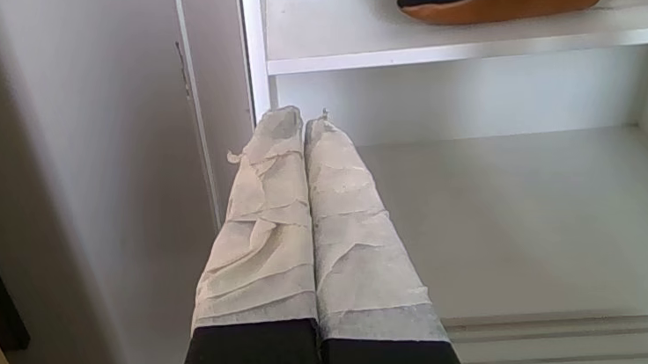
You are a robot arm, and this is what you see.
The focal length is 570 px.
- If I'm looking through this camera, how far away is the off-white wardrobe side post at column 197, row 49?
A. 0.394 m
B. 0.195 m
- A
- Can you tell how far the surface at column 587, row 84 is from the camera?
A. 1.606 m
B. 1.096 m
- B
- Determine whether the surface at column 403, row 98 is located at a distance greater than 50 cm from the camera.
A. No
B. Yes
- B
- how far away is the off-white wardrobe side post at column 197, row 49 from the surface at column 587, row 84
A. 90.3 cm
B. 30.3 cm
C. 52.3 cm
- A
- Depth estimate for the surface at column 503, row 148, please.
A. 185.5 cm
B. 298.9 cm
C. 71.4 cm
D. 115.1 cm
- D
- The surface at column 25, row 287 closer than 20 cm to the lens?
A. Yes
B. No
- B
